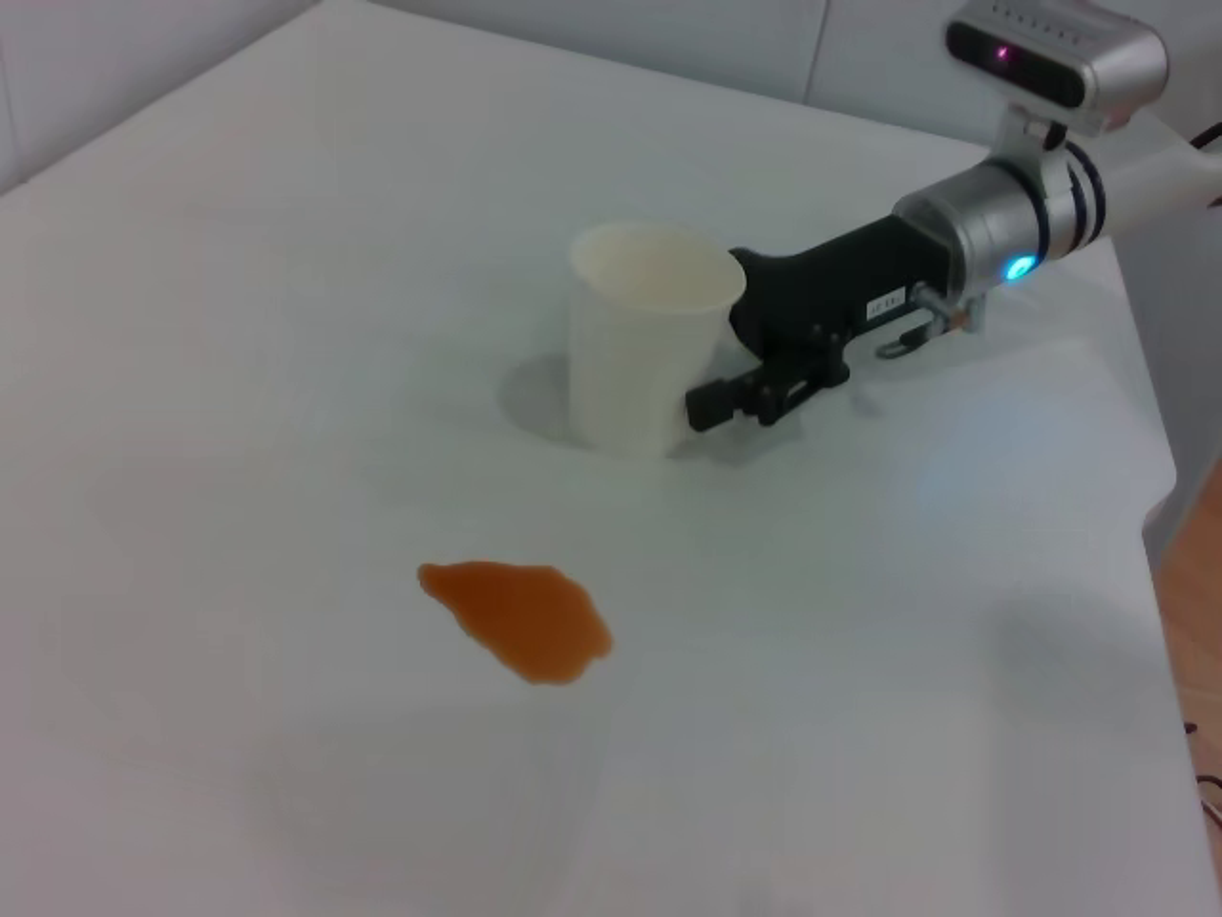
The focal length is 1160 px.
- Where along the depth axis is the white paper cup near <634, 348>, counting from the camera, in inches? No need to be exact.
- Looks like 18in.
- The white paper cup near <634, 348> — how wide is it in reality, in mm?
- Somewhere near 60mm.
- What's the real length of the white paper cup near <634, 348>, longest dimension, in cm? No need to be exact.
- It's 10cm long.
